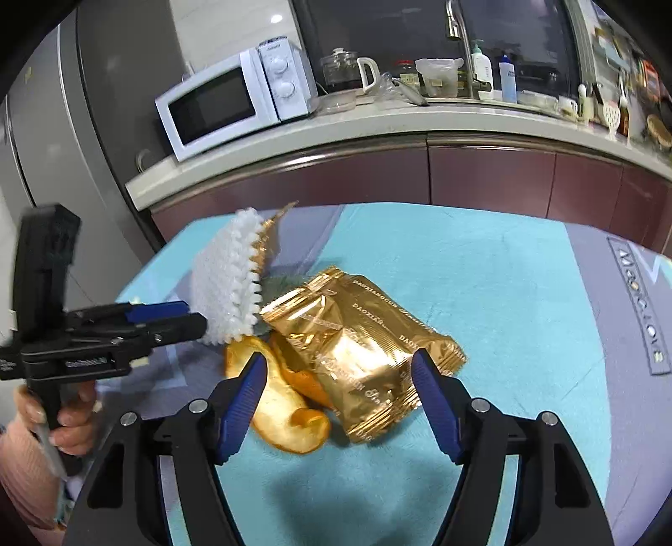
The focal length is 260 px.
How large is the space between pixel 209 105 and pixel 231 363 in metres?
0.764

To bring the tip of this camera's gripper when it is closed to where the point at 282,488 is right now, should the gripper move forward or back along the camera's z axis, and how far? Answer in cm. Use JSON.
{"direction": "back", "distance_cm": 2.0}

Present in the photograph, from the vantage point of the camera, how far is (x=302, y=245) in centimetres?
26.5

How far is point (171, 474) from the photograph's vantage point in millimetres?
115

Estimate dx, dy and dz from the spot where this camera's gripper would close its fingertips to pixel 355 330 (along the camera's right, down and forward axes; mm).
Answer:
(9, -15, 4)

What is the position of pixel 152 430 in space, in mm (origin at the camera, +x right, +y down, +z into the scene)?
(-62, 47, 61)

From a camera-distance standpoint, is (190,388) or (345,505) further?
(190,388)

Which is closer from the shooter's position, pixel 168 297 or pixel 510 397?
pixel 510 397

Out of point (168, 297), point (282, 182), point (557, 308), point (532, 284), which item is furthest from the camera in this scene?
point (282, 182)

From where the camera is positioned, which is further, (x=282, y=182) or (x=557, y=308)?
(x=282, y=182)

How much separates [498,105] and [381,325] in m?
1.063

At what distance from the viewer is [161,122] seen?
23.25 inches

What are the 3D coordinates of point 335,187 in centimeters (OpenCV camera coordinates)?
(-0.4, -21.6, 51.5)

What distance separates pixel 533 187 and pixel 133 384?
2.602 feet

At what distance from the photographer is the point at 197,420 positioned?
6.4 centimetres

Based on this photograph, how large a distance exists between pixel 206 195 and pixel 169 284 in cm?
35.1

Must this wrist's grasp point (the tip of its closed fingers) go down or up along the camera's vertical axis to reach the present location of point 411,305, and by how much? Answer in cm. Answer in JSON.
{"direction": "up", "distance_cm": 2.6}

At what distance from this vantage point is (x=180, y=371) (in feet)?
0.591

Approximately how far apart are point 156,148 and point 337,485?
3.109 ft

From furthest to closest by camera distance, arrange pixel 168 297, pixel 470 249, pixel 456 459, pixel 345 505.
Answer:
pixel 168 297 → pixel 470 249 → pixel 345 505 → pixel 456 459

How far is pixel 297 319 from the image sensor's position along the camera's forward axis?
5.41 inches

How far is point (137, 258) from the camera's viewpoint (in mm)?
568

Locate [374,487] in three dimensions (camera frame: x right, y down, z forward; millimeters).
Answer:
(19, 101, 103)

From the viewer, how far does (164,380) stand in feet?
0.577

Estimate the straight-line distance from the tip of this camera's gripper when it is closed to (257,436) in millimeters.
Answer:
73

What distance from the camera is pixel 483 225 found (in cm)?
22.4

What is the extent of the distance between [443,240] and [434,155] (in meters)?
0.331
